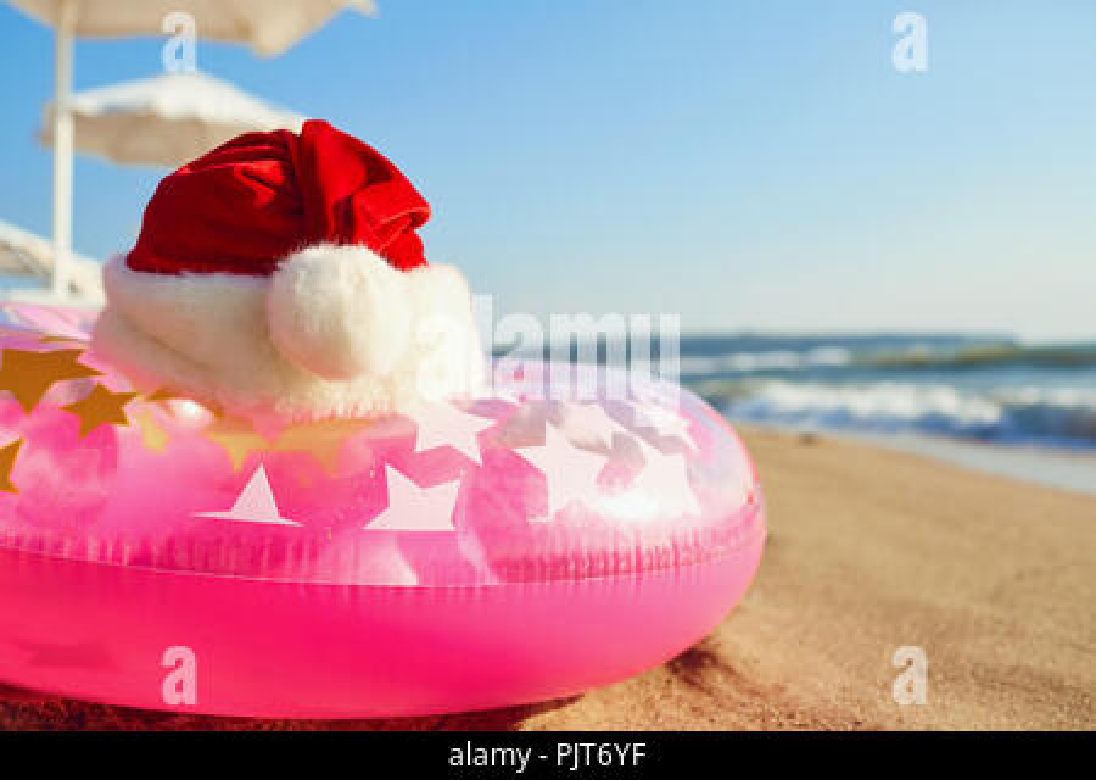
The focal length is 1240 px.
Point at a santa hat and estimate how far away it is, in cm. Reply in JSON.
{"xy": [291, 283], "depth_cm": 85.1}
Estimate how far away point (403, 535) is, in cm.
85.2
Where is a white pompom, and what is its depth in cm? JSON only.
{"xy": [339, 313], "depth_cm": 84.0}
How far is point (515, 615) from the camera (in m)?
0.87
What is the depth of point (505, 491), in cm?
88.9
